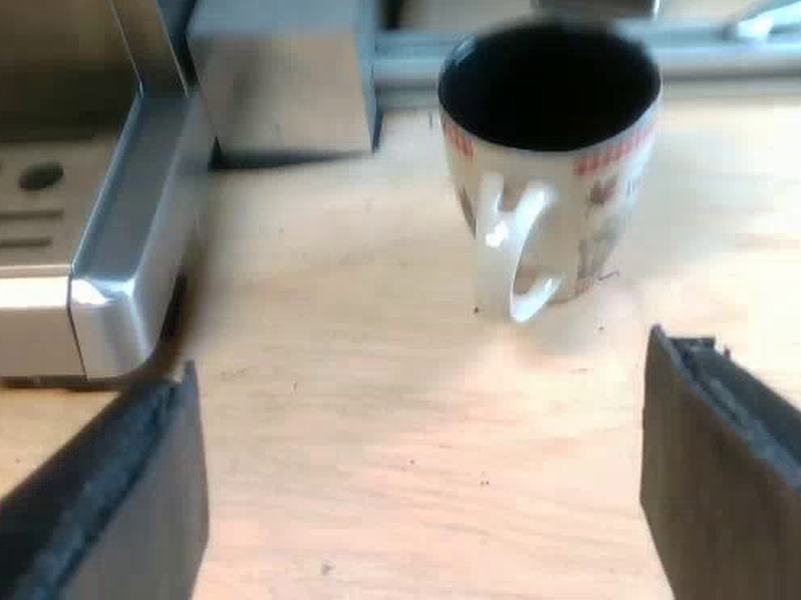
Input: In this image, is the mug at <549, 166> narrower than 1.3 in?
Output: no
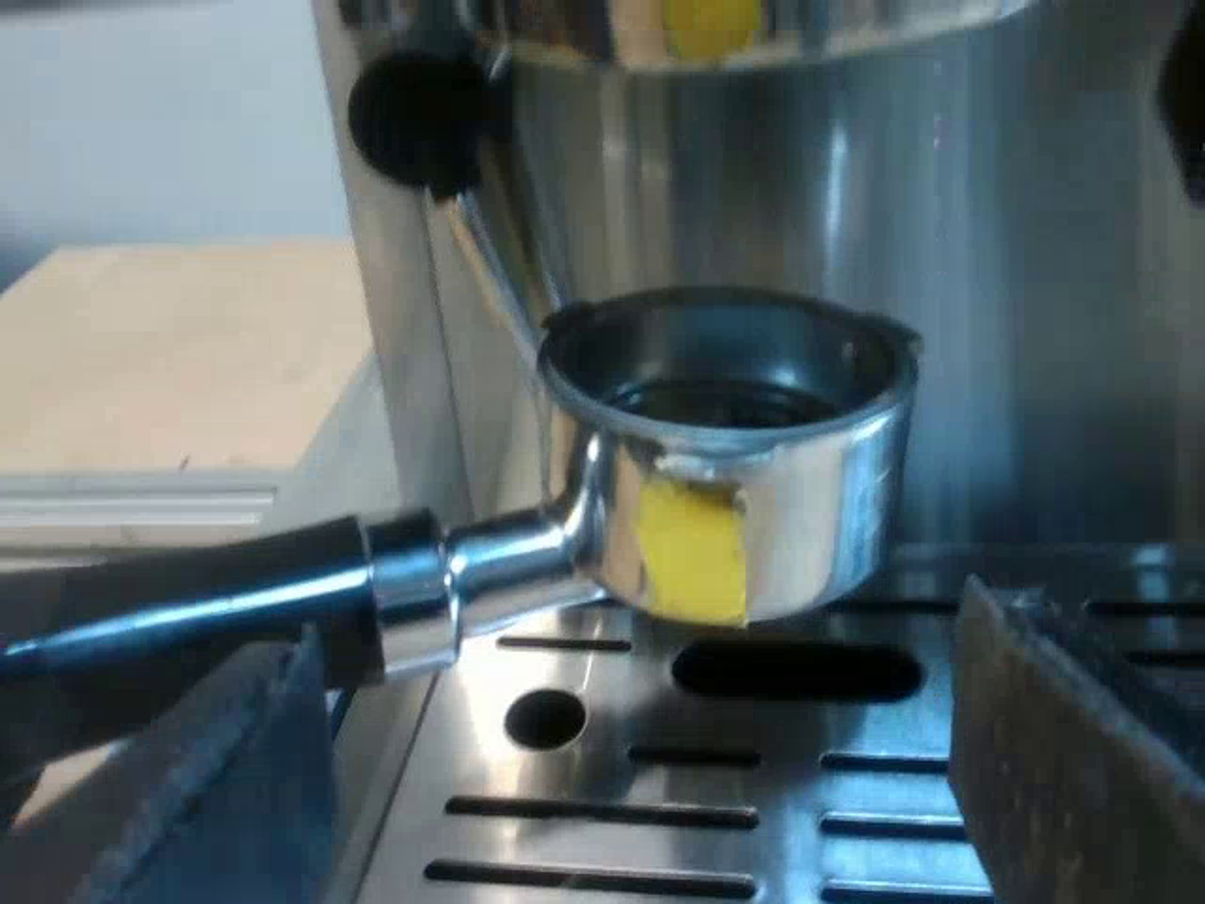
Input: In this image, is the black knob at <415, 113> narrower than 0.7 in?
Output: no
